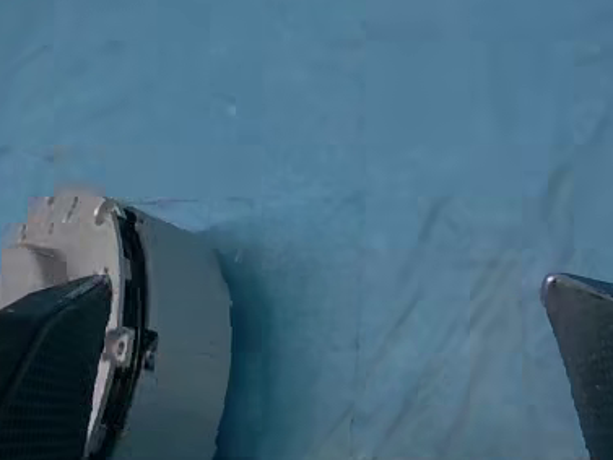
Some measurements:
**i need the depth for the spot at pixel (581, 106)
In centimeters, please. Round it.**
16

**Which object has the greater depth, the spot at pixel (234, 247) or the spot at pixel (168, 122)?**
spot at pixel (168, 122)

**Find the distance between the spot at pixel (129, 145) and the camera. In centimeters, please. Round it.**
26

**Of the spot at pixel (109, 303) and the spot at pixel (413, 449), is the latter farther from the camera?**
Yes

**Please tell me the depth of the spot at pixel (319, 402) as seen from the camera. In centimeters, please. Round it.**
16

